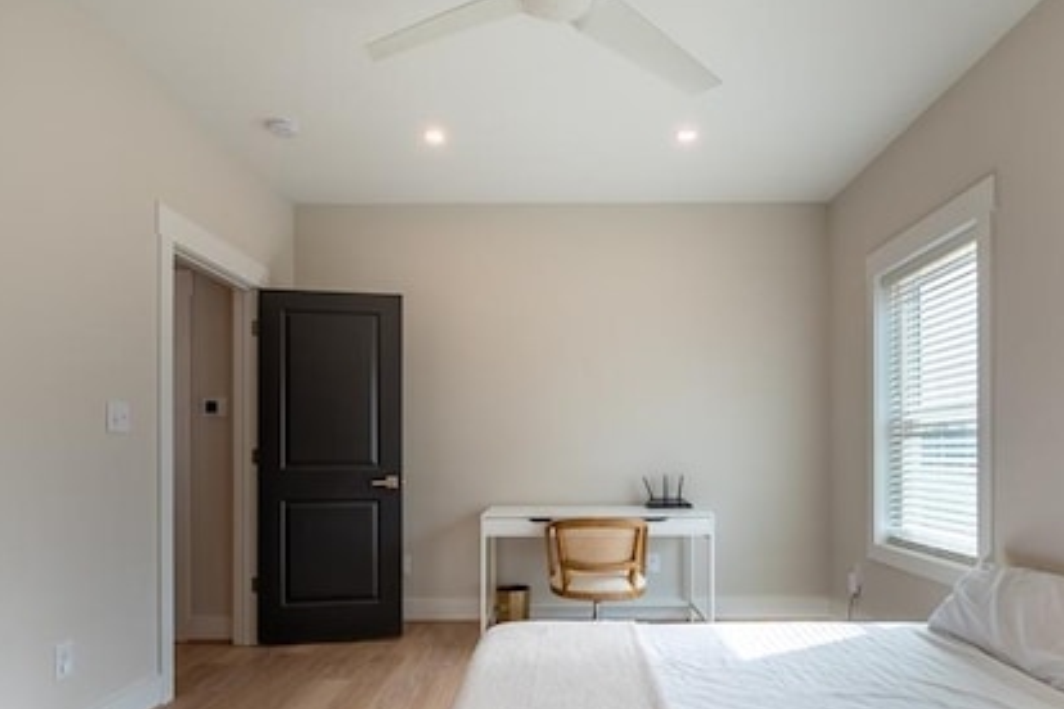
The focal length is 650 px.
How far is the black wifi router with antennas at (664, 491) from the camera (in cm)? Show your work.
Edges: (645, 504), (692, 504)
Physical size ≈ 29.5 cm
Apparent size = 692 − 645 = 47 px
Distance from the camera = focal length × physical size ÷ apparent size = 650 × 29.5 ÷ 47 = 408.0 cm
